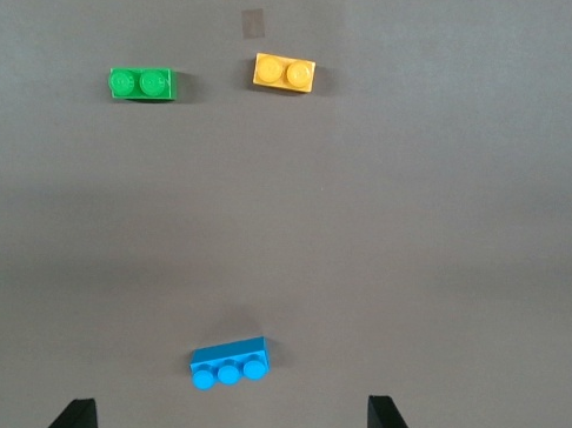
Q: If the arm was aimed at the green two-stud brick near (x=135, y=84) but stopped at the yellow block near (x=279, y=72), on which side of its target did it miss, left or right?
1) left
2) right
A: 2
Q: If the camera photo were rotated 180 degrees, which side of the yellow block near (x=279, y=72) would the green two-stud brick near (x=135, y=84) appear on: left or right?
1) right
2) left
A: 1
